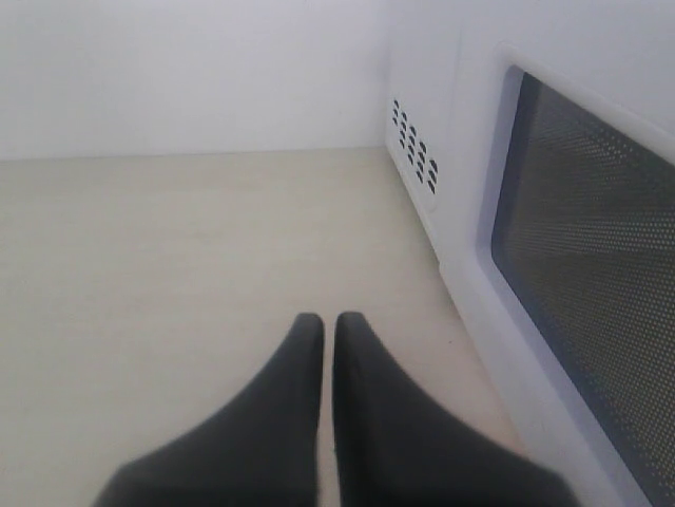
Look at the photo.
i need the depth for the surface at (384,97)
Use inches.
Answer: Maybe 26 inches.
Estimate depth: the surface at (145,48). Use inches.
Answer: Roughly 23 inches.
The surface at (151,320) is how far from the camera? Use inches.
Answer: It's about 16 inches away.
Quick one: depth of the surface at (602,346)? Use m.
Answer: It's about 0.24 meters away.
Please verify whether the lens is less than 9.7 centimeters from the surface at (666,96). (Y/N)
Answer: N.
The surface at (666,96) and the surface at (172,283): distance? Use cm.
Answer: Best guess: 38 centimeters.
